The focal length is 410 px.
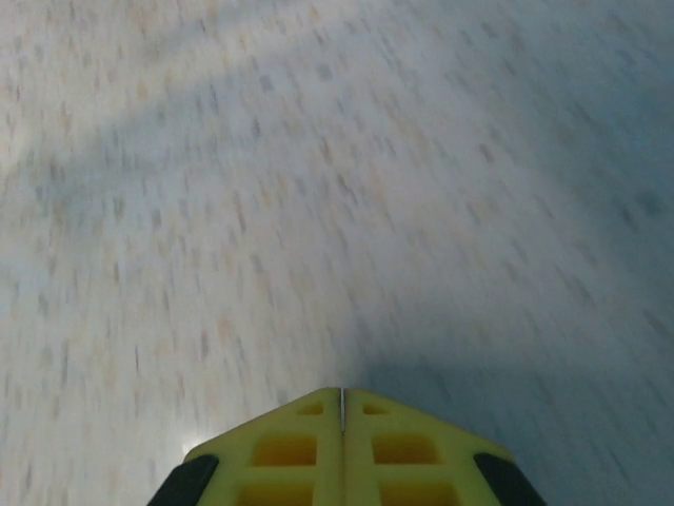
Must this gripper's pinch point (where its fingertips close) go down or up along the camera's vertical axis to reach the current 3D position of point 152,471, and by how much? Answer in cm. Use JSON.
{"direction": "down", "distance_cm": 2.2}

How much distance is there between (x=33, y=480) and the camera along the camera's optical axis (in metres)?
0.114

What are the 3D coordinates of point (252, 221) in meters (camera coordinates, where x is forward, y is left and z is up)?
(0.119, 0.025, 0.010)

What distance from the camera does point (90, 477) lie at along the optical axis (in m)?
0.111

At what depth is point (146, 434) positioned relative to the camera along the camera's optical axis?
0.364 ft

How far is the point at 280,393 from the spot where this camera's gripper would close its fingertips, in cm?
2.2

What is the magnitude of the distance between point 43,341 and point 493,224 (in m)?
0.134

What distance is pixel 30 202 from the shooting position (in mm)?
134

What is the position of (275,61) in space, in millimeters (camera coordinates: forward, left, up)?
(129, 20, 61)

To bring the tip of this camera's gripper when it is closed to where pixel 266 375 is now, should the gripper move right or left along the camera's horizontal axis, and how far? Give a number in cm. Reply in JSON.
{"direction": "left", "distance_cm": 2.0}

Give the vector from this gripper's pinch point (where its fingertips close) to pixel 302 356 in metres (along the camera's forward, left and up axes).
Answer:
(0.015, 0.011, 0.009)

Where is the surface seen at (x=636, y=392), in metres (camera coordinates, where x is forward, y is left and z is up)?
(0.093, -0.068, -0.031)

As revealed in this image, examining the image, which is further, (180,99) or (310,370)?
(180,99)

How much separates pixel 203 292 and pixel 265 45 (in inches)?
3.15

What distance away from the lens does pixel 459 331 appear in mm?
103

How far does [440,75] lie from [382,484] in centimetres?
10.6

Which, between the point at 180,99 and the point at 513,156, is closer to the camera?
the point at 513,156

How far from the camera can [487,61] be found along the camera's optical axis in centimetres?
11.7

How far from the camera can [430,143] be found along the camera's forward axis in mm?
114

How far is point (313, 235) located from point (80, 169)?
0.082 meters

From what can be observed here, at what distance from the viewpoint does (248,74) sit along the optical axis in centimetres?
13.0

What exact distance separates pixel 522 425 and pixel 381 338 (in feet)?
0.126

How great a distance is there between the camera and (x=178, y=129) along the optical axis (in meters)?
0.130

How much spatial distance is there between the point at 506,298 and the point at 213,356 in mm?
78
